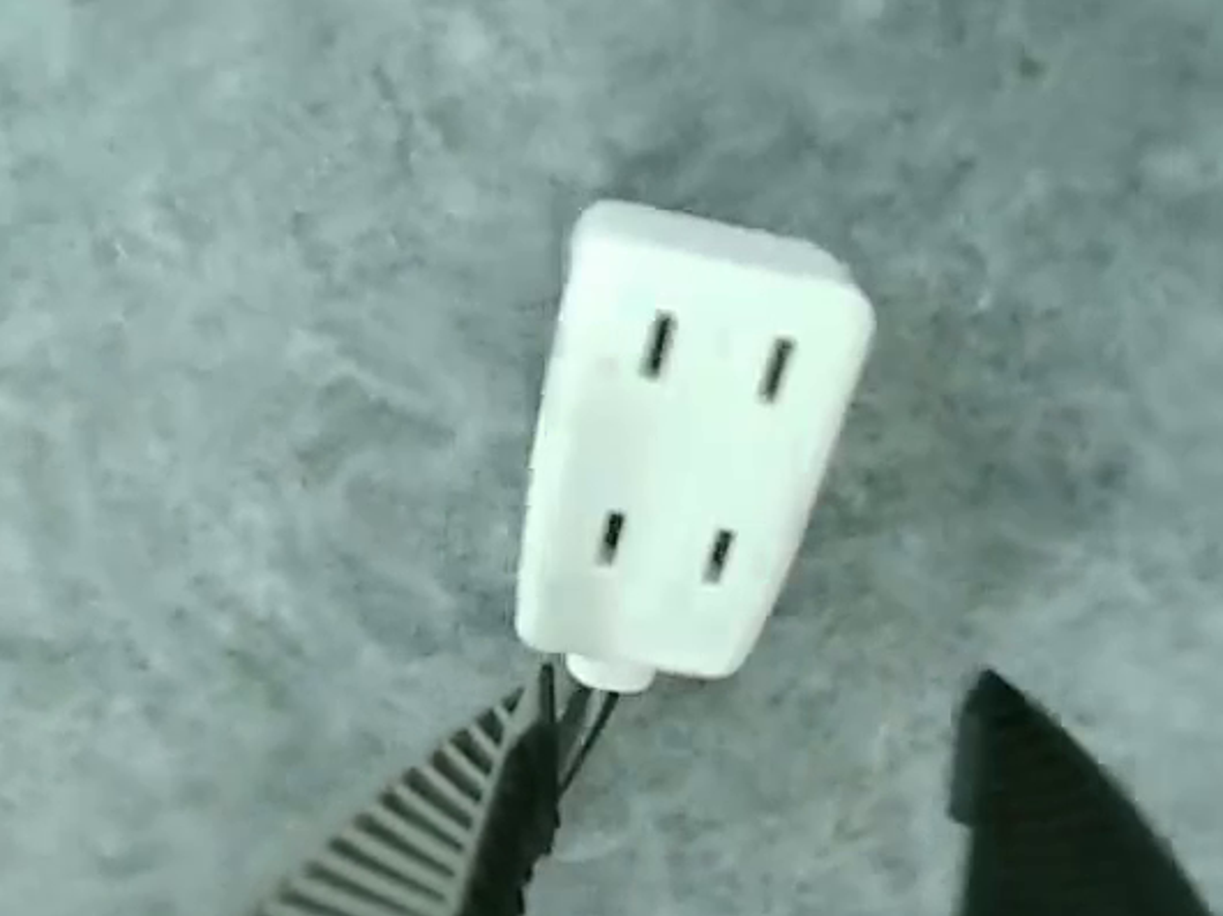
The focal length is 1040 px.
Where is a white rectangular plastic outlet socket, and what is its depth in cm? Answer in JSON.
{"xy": [709, 344], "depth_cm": 10.1}
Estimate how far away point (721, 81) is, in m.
0.12
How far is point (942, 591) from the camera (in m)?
0.14
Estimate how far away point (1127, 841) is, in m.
0.09
